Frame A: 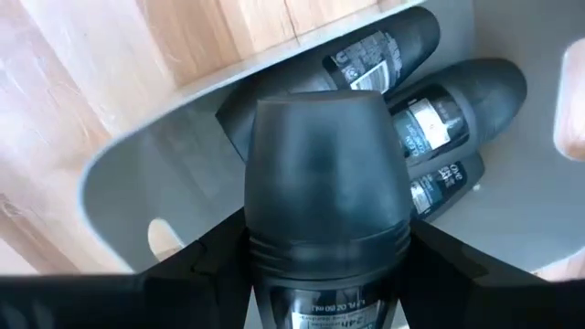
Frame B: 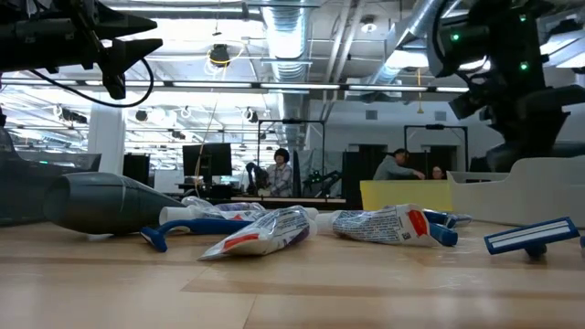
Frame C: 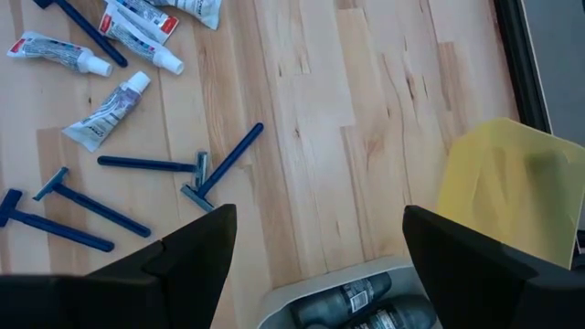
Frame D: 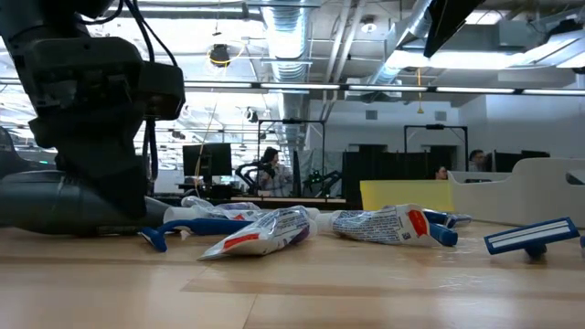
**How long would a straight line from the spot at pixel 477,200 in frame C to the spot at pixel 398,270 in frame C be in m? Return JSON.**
{"value_m": 0.141}

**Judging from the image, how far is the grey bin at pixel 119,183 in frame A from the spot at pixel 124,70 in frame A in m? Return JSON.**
{"value_m": 0.066}

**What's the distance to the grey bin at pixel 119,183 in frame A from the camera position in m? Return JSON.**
{"value_m": 0.174}

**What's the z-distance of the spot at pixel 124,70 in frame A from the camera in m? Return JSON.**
{"value_m": 0.147}

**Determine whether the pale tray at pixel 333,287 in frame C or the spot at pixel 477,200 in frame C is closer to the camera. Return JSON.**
{"value": "pale tray at pixel 333,287 in frame C"}

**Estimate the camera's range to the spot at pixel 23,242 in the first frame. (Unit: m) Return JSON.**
{"value_m": 0.180}

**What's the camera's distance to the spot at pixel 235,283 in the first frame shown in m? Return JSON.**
{"value_m": 0.074}

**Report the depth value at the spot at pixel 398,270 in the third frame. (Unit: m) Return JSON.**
{"value_m": 0.336}

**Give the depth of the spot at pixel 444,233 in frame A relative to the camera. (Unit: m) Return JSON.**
{"value_m": 0.080}

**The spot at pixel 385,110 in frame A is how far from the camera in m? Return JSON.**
{"value_m": 0.078}

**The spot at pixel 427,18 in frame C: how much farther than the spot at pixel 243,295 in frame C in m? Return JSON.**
{"value_m": 0.061}

